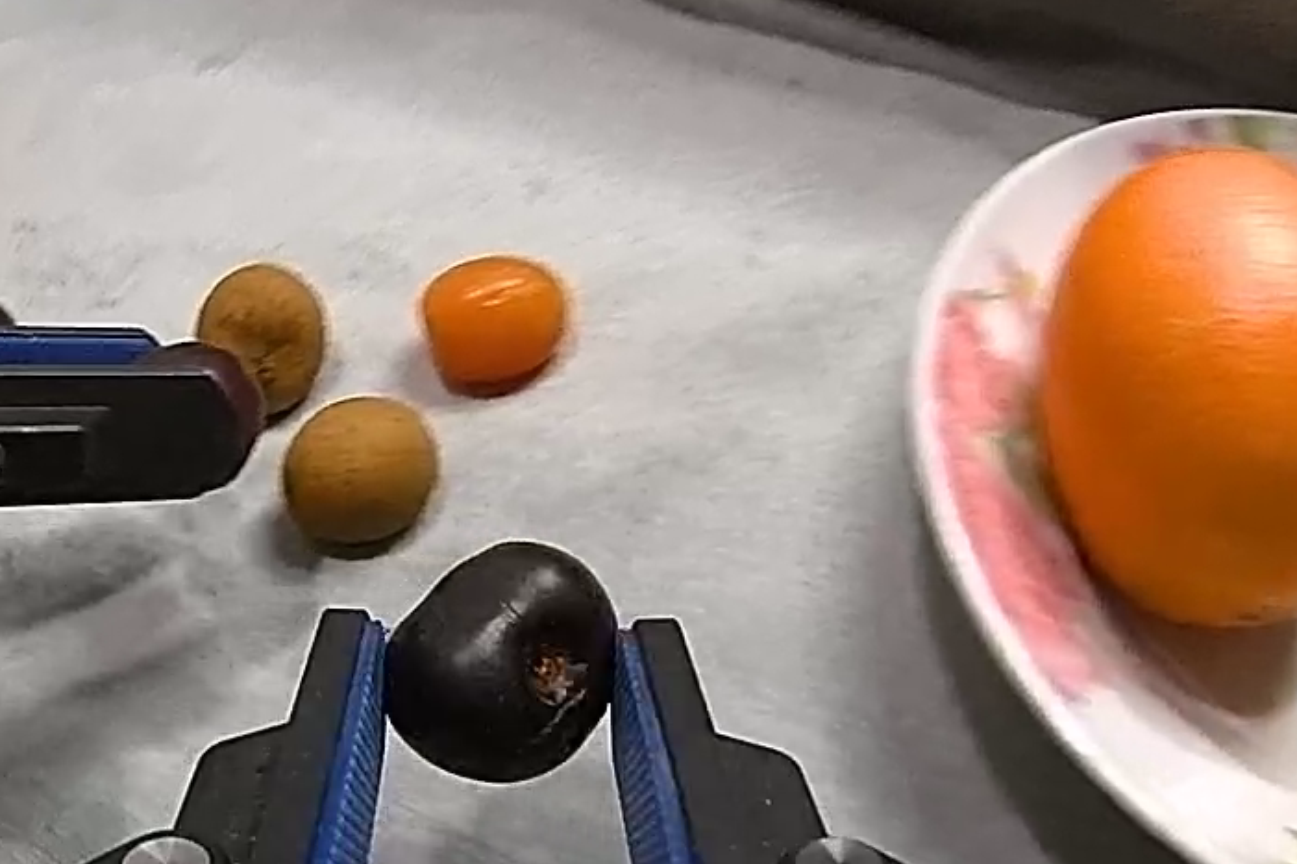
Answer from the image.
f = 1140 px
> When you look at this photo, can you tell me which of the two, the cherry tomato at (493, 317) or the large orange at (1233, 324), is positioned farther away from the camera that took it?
The cherry tomato is the farther one.
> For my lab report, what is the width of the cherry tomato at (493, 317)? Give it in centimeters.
Roughly 2.7 centimeters.
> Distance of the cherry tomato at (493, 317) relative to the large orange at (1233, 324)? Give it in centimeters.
Roughly 12.9 centimeters in a straight line.
